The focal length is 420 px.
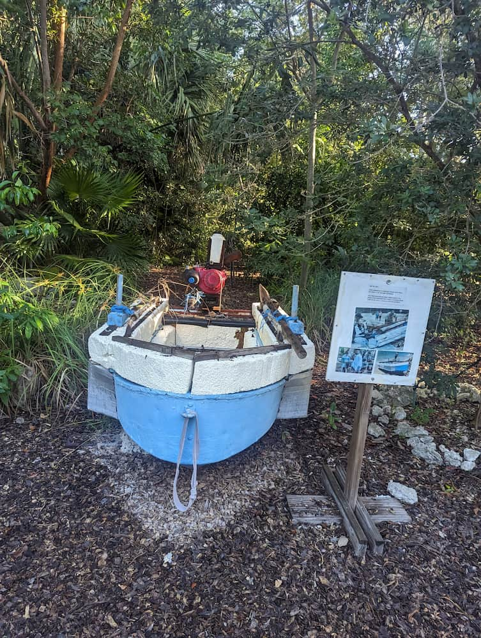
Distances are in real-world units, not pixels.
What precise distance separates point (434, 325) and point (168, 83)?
19.0 feet

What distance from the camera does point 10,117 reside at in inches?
167

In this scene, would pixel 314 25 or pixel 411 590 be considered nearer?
pixel 411 590

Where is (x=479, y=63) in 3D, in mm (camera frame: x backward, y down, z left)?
(-2492, -1527, -1426)

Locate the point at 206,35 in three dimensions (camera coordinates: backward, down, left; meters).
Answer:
(-3.03, -2.06, 0.25)

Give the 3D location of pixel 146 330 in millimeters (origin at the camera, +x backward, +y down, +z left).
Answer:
(-3244, 87, 730)

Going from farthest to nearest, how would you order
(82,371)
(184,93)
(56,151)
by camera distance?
(184,93), (56,151), (82,371)

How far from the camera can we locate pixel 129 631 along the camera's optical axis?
1.76 meters

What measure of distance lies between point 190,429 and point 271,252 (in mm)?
4294

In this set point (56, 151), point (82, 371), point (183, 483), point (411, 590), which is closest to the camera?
point (411, 590)

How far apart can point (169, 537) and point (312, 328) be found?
3.38 meters

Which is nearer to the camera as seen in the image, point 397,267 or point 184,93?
point 397,267

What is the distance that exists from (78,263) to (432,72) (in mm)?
3852

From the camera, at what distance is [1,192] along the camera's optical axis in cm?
287

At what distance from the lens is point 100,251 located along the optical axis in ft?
18.0

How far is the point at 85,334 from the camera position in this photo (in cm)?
379

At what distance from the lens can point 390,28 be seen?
2.65m

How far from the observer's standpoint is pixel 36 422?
10.9 feet

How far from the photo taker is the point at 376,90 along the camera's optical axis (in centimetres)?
293

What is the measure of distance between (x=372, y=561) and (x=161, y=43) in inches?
232

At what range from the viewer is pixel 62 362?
3.46m

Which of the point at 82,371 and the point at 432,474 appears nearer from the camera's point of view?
the point at 432,474

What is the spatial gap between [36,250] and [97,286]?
0.85 m
